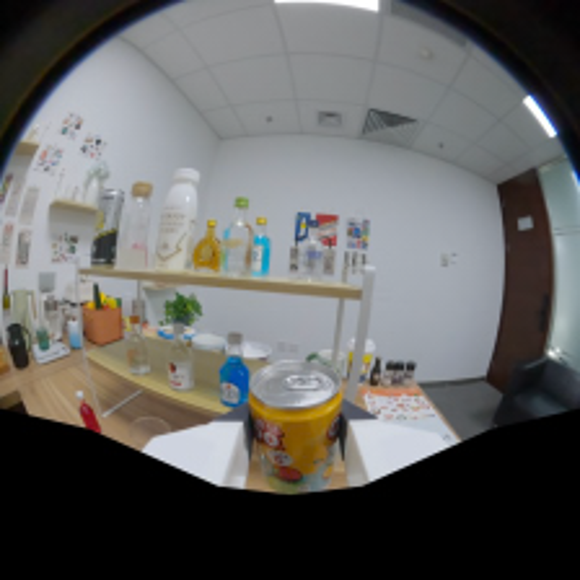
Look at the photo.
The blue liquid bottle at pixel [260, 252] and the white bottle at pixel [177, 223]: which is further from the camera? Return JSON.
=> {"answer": "blue liquid bottle"}
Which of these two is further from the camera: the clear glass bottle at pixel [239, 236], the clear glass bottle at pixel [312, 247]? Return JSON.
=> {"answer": "clear glass bottle at pixel [312, 247]"}
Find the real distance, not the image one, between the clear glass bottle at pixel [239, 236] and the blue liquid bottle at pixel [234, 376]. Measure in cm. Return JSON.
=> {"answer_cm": 16.8}
